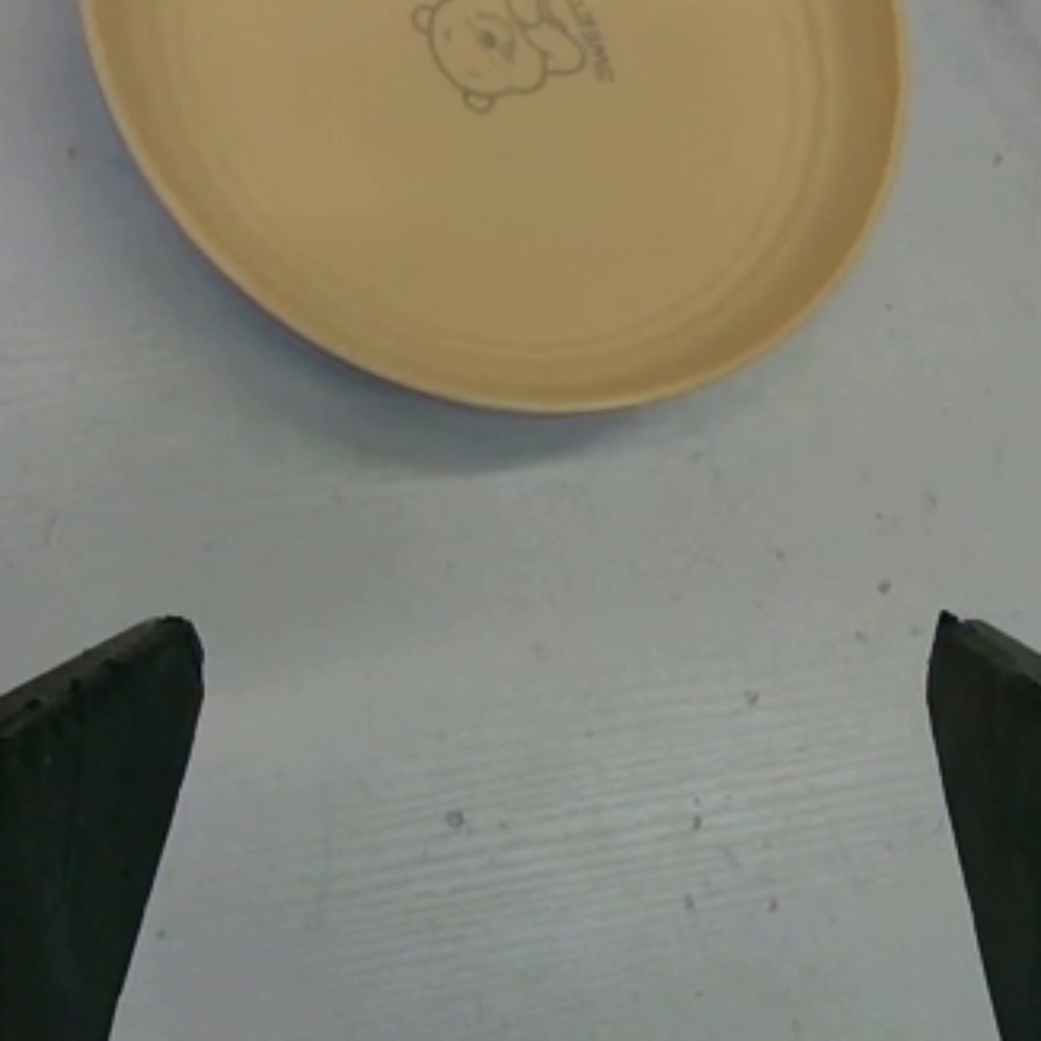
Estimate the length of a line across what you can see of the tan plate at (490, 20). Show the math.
True size ≈ 19.3 cm
Edges: (97, 63), (902, 63)
Apparent size = 902 - 97 = 805 px
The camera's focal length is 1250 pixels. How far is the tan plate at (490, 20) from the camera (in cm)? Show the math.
Depth = focal length * true size / apparent size = 1250 * 19.3 / 805 = 30.0 cm
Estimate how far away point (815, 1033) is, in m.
0.34
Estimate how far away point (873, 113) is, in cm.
32.0
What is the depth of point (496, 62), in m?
0.31
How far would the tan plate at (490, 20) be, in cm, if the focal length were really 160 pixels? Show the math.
Depth = focal length * true size / apparent size = 160 * 19.3 / 805 = 3.8 cm
